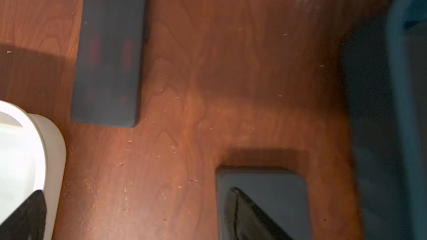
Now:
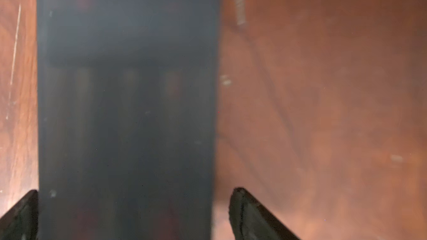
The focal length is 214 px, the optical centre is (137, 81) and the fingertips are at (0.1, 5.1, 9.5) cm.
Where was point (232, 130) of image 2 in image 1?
[164, 17]
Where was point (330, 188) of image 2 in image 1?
[209, 43]
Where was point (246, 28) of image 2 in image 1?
out of view
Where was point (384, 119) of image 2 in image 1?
[233, 11]
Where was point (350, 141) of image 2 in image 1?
[217, 22]
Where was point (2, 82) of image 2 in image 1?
out of view
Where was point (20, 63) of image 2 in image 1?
out of view
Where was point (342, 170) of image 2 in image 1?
[214, 35]
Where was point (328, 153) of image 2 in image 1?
[208, 27]
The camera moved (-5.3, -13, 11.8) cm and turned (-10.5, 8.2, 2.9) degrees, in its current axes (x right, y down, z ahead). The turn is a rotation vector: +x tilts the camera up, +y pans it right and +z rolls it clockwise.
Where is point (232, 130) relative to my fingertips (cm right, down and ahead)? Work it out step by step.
Same point in image 1: (164, 17)
Lens distortion: small, but non-square pixels can throw off triangulation
Estimated depth: about 10.3 cm
Right of the camera: about 4.6 cm
Down from the camera: about 2.2 cm
From the fingertips = (right, down, depth) - fingertips = (4.6, 2.2, 10.3) - (0.1, 5.1, 9.5) = (4.5, -2.9, 0.8) cm
Between the fingers? no
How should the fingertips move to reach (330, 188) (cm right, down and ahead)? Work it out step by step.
Same point in image 1: (209, 43)
Lens distortion: small
Without the rotation = (209, 43) rotated by (10.5, -8.2, -2.9) degrees = (176, 0)
Parallax in y = 0 - 188 = -188 px
Pixels from centre = 0 - 81 = -81 px
Depth = (focal length * move down - pixels from centre * move ahead) / parallax = (214 * (-13) - (-81) * 11.8) / (-188) = (-2782 - (-955.8)) / (-188) = -1826.2 / (-188) = 9.7 cm
Right of the camera: about 8.8 cm
Down from the camera: about 4.6 cm
From the fingertips = (right, down, depth) - fingertips = (8.8, 4.6, 9.7) - (0.1, 5.1, 9.5) = (8.7, -0.5, 0.2) cm
Between the fingers? no
